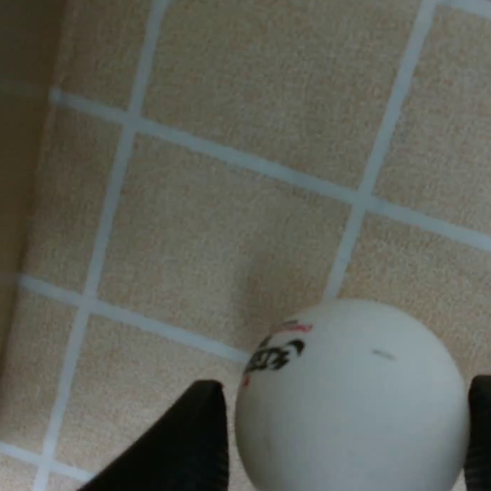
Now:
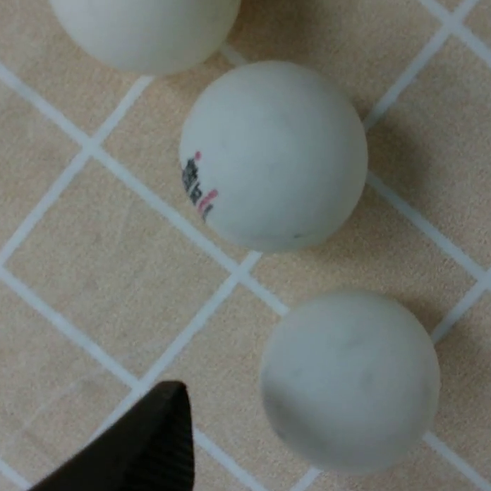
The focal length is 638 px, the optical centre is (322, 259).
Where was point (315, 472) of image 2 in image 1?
out of view
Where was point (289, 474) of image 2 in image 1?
out of view
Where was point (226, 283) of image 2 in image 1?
out of view
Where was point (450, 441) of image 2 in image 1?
out of view
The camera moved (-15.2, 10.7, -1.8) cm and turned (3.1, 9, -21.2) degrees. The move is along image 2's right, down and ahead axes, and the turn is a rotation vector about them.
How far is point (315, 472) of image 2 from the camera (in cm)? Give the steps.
Match in image 1: out of view, so can't triangulate
Depth: about 16.5 cm
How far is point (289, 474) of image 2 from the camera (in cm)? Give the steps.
Match in image 1: out of view, so can't triangulate
Depth: about 16.5 cm
